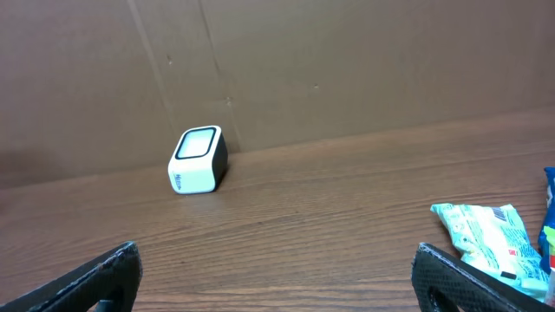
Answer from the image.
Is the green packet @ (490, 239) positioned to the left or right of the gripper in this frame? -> right
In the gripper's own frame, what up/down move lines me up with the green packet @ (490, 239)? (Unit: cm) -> down: 10.8
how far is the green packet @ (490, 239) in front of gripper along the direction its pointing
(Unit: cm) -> 13.2
